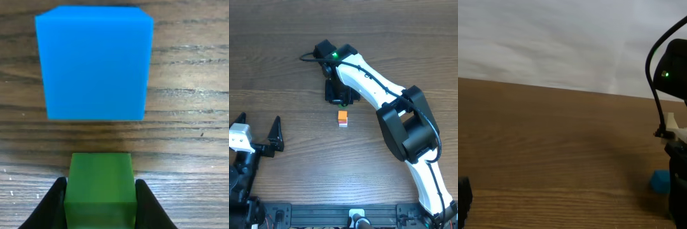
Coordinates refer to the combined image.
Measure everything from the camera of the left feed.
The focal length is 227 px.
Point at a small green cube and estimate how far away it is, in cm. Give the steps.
Position in the image: (99, 173)
Endpoints: (64, 196), (135, 196)
Size in the image = 135 - 64 = 71 px
Actual size ~ 2.6 cm
Depth = focal length * actual size / size in the image = 227 * 2.6 / 71 = 8.3 cm
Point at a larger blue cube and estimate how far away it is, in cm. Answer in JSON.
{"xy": [93, 61], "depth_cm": 5.5}
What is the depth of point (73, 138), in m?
0.099
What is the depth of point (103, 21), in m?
0.050
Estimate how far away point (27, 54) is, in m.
0.081
